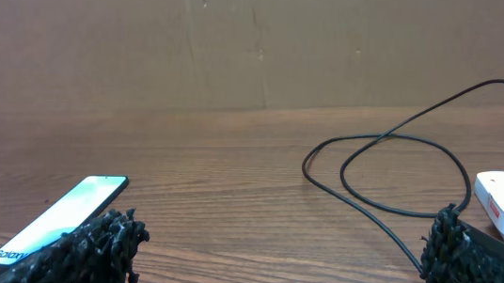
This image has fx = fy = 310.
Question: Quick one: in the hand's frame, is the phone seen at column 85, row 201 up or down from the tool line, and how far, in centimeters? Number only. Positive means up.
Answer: -20.4

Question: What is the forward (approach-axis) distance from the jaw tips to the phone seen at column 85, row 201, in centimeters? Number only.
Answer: 25.1

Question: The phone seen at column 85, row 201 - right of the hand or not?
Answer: No

